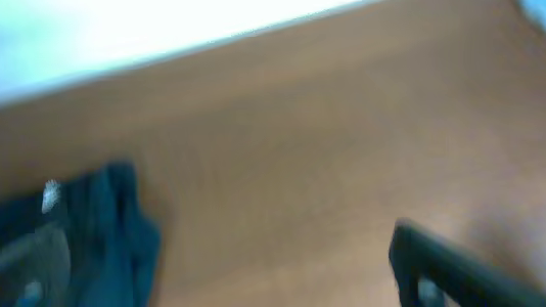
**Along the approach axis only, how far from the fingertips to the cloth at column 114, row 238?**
24.2 centimetres or so.

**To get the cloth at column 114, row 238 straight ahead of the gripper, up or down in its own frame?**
Move the gripper down.

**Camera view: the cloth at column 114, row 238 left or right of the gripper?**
I'd say left.

